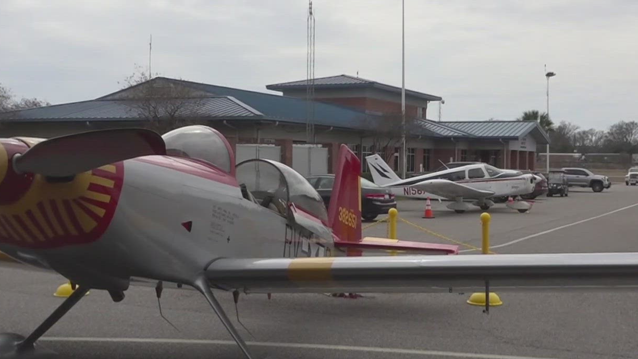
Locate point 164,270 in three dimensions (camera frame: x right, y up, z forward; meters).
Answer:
(-1.01, -0.60, 4.75)

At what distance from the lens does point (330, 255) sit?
7413 mm

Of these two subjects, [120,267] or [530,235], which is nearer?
[120,267]

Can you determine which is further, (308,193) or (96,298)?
(96,298)

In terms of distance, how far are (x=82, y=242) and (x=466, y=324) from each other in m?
4.32

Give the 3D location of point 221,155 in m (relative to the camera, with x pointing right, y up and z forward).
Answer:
(-0.74, 0.18, 5.49)

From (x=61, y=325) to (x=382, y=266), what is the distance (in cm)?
411

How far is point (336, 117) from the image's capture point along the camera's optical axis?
4115cm

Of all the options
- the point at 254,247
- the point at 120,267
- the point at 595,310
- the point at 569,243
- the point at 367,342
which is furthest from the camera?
the point at 569,243

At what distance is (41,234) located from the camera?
13.9 ft

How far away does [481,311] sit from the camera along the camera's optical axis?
7943 mm

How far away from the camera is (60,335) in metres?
6.87

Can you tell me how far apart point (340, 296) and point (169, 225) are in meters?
4.55

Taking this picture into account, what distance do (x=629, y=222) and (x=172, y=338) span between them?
18424 millimetres

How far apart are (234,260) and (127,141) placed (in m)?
1.47

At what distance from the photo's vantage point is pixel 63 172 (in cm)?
391

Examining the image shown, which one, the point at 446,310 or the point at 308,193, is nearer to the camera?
the point at 308,193

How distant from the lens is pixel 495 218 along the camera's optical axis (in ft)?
76.7

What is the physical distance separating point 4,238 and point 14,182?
1.73 ft

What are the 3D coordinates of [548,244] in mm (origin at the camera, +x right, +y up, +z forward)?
(4918, -1393, 15148)

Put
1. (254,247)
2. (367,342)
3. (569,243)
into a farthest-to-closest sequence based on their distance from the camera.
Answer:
(569,243)
(367,342)
(254,247)

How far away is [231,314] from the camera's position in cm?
783

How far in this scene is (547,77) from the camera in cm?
6198
